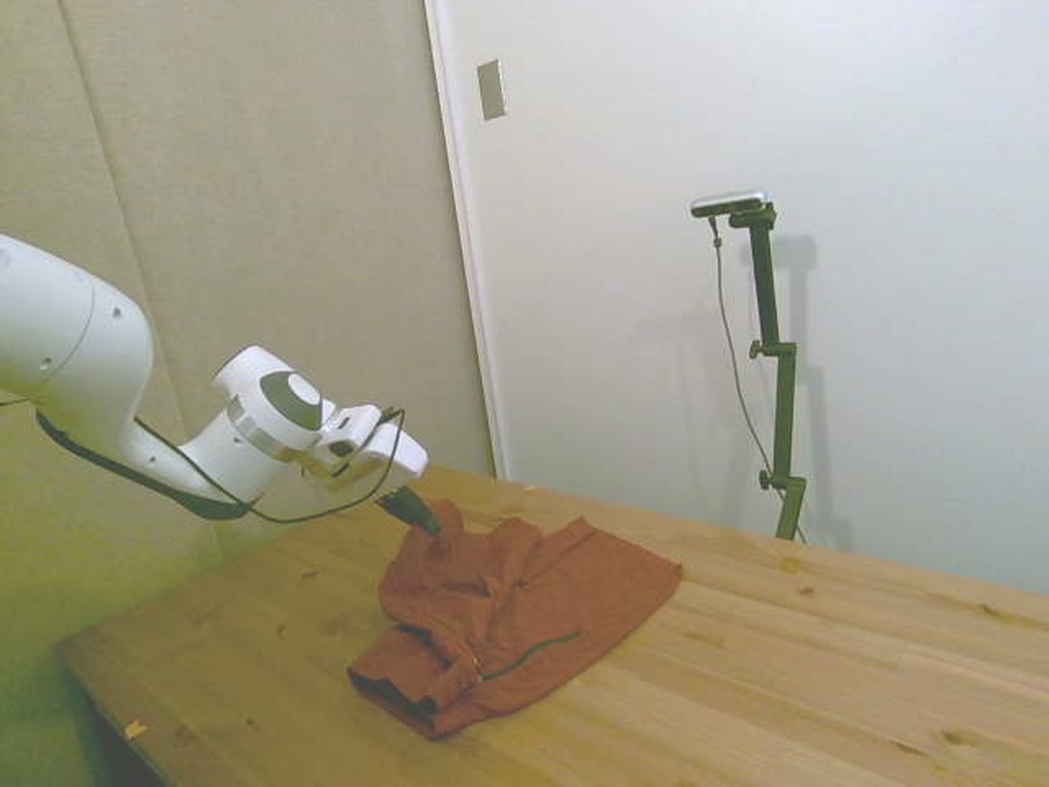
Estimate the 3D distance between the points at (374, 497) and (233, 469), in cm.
22.5
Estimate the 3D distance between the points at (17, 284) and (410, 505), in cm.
52.5
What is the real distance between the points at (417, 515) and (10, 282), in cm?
54.2
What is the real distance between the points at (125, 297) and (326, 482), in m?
0.406
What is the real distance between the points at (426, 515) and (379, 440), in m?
0.158
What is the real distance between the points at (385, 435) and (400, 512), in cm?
14.3
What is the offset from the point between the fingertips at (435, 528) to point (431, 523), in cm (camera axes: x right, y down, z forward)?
-0.3, -1.0, -1.3
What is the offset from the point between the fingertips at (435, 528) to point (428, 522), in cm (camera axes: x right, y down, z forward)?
-0.7, -1.3, -1.7
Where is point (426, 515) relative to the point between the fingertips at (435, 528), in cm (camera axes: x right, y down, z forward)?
-0.9, -2.2, -1.6
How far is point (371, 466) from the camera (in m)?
0.832
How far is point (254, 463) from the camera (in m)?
0.706
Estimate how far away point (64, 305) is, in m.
0.479
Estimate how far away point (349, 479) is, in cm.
86.8
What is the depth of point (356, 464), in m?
0.840
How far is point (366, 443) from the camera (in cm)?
79.5
